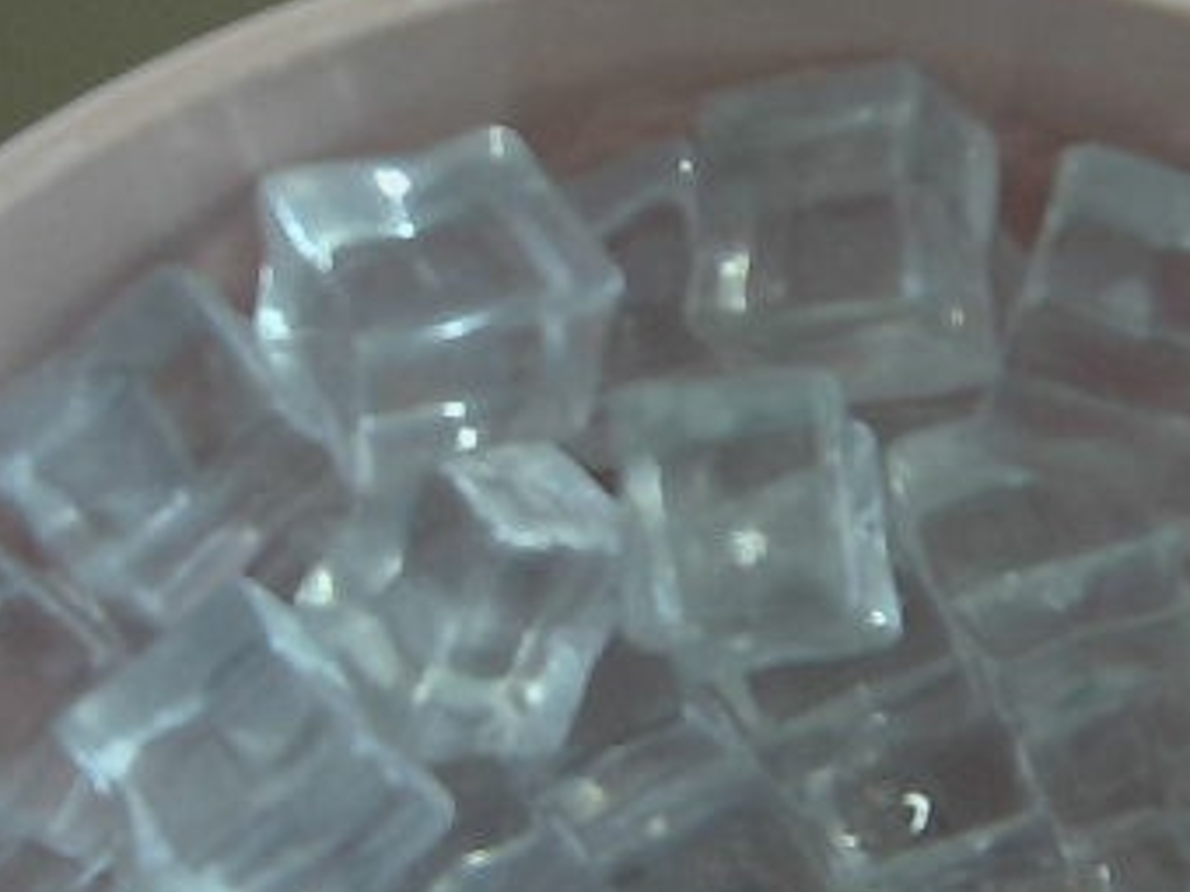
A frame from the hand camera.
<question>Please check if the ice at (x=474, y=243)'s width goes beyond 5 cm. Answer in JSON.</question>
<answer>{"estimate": false}</answer>
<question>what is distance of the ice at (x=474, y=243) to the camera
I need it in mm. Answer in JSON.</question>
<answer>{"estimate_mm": 139}</answer>
